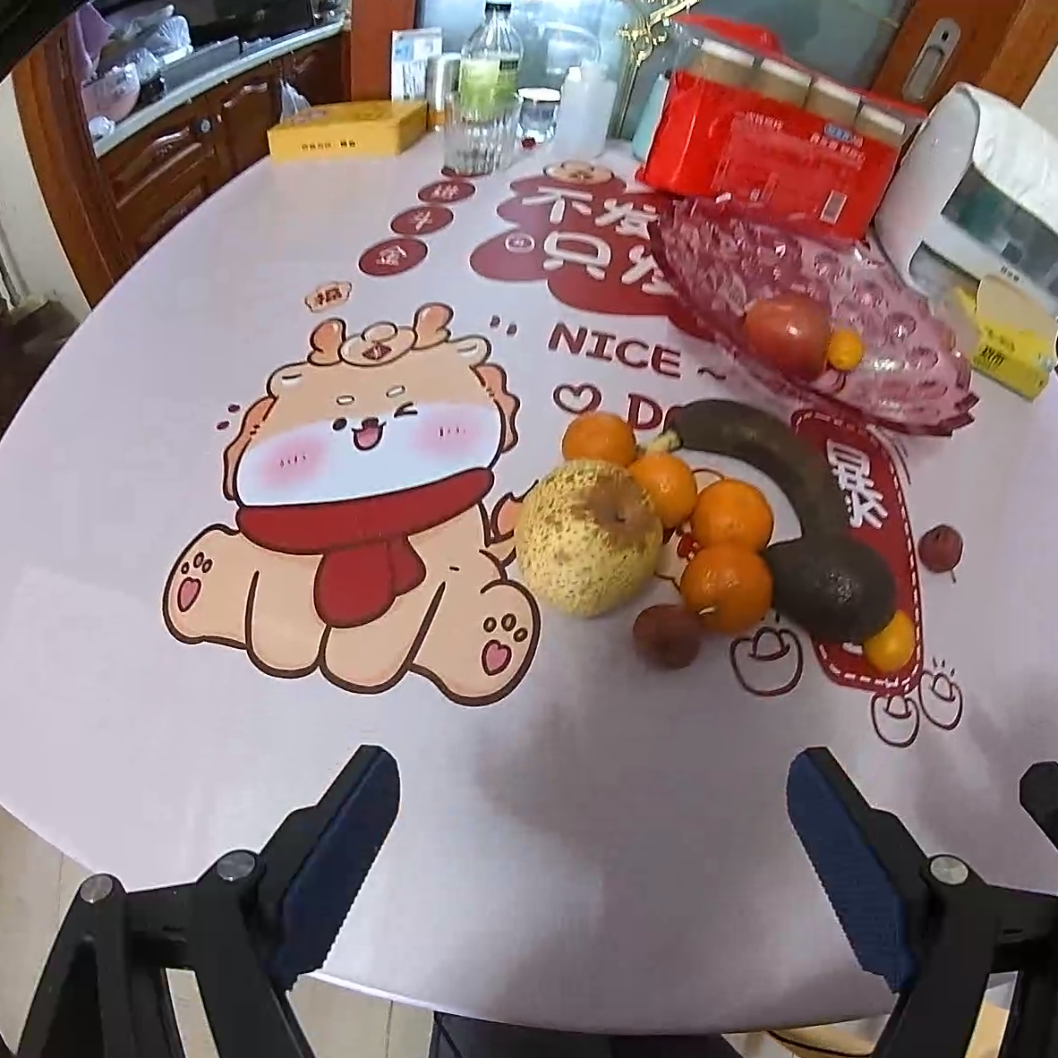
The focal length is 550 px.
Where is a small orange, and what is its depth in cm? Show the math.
Location: (726, 584)
Endpoints: (695, 554), (762, 617)
Size in the image = √((762 − 695)² + (617 − 554)²) = 92 px
Actual size ≈ 4.5 cm
Depth = focal length × actual size ÷ size in the image = 550 × 4.5 ÷ 92 = 26.9 cm
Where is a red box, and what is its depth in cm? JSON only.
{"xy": [796, 167], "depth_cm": 41.8}
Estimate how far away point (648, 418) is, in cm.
32.9
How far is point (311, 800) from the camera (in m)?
0.216
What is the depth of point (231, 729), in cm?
21.9
